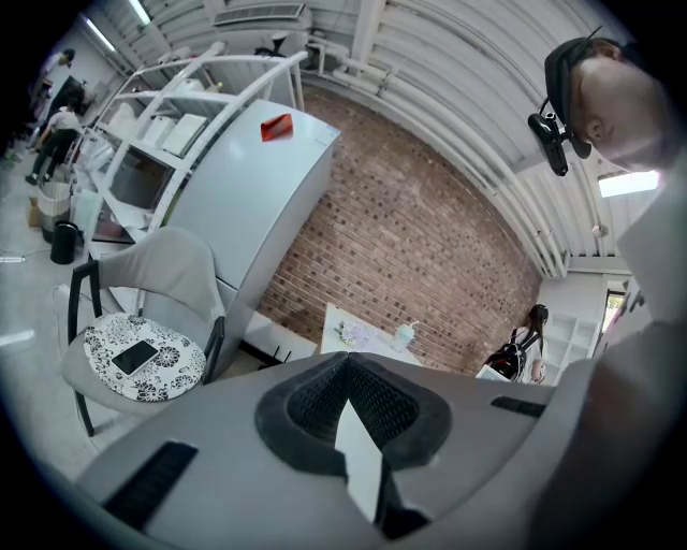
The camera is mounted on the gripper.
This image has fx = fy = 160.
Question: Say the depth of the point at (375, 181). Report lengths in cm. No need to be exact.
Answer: 130

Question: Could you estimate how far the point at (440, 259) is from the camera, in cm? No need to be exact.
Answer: 142

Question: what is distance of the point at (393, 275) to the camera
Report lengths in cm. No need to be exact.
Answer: 137

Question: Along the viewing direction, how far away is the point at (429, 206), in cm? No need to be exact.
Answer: 138

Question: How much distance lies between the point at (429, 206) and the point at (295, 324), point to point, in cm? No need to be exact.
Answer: 162

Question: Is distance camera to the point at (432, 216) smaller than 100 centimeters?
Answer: No

